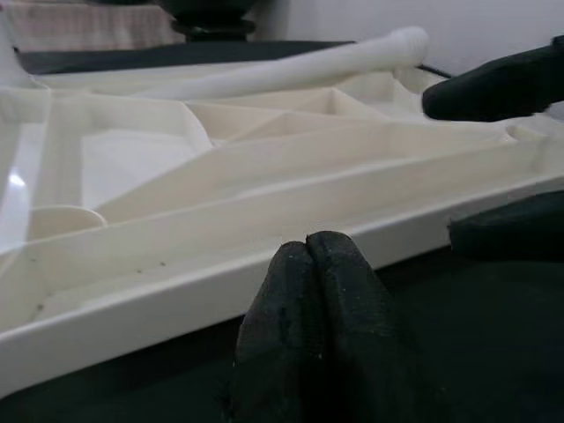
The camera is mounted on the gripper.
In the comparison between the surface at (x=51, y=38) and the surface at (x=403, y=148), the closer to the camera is the surface at (x=403, y=148).
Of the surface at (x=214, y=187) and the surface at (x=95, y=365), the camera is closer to the surface at (x=95, y=365).
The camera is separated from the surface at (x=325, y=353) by 6 cm.
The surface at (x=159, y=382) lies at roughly 16 cm from the camera.
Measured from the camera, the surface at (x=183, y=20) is 107 cm away.
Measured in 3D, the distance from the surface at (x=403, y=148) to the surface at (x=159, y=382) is 28 cm.
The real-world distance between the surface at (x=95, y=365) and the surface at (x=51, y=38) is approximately 136 cm.
